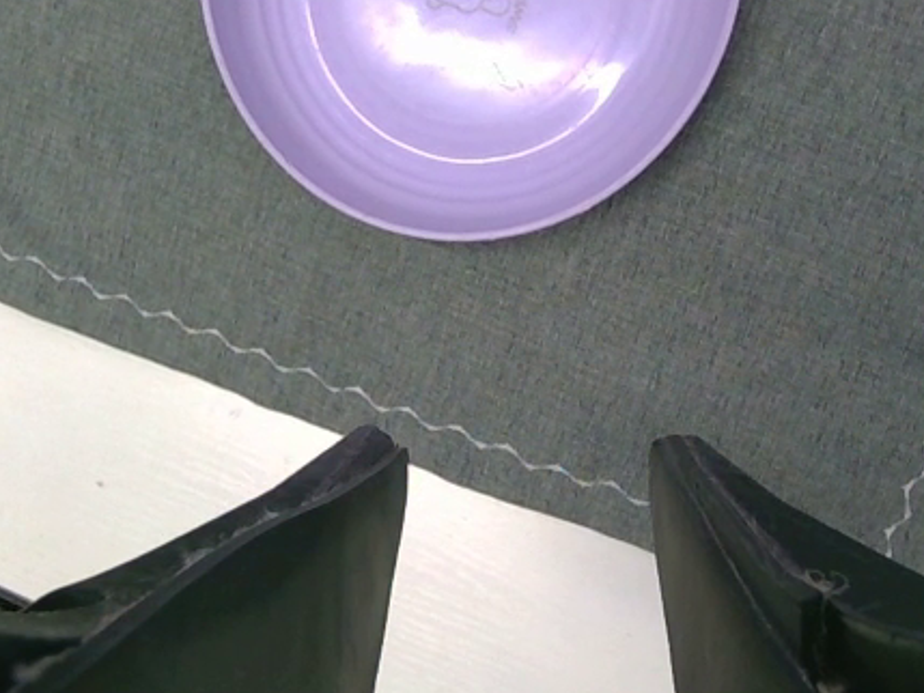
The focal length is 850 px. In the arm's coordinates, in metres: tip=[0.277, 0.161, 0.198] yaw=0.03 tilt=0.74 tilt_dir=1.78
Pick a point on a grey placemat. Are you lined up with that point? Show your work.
Grey placemat: at (832, 291)
Where the gripper would land, going straight down: (609, 320)
Error right in the image ≈ 0.083 m
Error up in the image ≈ 0.013 m
Image right, in the arm's axes = (cos(yaw), sin(yaw)) = (cos(0.03), sin(0.03)) = (1.000, 0.030)
Image up, in the arm's axes = (-sin(yaw), cos(yaw)) = (-0.030, 1.000)
Move = error right × image right + error up × image up = 0.083 × (1.000, 0.030) + 0.013 × (-0.030, 1.000) = (0.083, 0.015) m
New position = tip + move = (0.277, 0.161) + (0.083, 0.015) = (0.360, 0.176) m
Length of the move = √(0.083² + 0.015²) = 0.084 m
Lined up (within 0.02 m)? 0.084 ≥ 0.02, so no
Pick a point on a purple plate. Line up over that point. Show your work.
Purple plate: at (468, 24)
Where the gripper would land, going straight down: (609, 320)
Error right in the image ≈ -0.056 m
Error up in the image ≈ 0.113 m
Image right, in the arm's axes = (cos(yaw), sin(yaw)) = (cos(0.03), sin(0.03)) = (1.000, 0.030)
Image up, in the arm's axes = (-sin(yaw), cos(yaw)) = (-0.030, 1.000)
Move = error right × image right + error up × image up = -0.056 × (1.000, 0.030) + 0.113 × (-0.030, 1.000) = (-0.059, 0.111) m
New position = tip + move = (0.277, 0.161) + (-0.059, 0.111) = (0.218, 0.272) m
Length of the move = √((-0.059)² + 0.111²) = 0.126 m
Already lined up (within 0.02 m)? 0.126 ≥ 0.02, so no
